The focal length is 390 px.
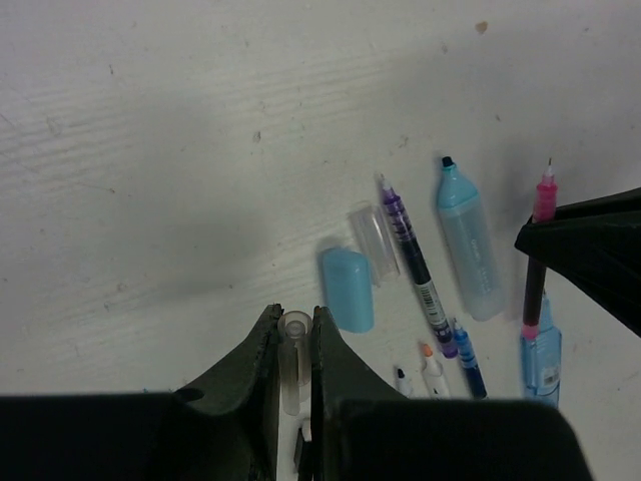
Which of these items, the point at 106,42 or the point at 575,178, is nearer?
the point at 106,42

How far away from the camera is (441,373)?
0.24m

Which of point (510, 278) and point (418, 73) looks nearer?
point (418, 73)

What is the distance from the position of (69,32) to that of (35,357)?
13.4 cm

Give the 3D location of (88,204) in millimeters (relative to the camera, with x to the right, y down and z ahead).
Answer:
(-98, -16, 160)

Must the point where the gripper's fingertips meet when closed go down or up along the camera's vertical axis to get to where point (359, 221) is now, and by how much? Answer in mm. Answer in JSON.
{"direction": "up", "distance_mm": 35}

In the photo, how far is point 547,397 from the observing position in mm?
270

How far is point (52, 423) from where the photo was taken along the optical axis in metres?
0.03

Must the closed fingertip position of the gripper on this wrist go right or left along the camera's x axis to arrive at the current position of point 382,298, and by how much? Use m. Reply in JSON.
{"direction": "right", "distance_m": 0.039}

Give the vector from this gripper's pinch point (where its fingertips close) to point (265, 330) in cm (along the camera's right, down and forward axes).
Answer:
(-0.9, 0.0, -3.7)

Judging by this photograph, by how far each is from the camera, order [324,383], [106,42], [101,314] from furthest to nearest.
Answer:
[101,314], [106,42], [324,383]

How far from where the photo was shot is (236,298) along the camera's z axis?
0.19 metres

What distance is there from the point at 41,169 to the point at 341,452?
0.541 ft

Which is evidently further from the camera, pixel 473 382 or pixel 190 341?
pixel 473 382

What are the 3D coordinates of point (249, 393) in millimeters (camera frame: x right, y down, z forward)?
(-15, 29, 75)

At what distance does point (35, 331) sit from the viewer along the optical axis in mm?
165

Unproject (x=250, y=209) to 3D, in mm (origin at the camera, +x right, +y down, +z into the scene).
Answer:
(-35, -16, 181)

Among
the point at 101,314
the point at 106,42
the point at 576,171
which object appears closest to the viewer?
the point at 106,42

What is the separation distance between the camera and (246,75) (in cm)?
16.6

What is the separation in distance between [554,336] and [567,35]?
0.18 m

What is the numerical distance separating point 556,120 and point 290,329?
0.20 meters

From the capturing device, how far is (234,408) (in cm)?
6.3

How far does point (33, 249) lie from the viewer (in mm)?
157

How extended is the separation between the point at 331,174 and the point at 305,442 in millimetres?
147

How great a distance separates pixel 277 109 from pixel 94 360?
0.14 meters

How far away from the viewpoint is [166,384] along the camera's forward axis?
19.0cm

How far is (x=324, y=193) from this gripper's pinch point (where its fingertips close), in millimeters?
65
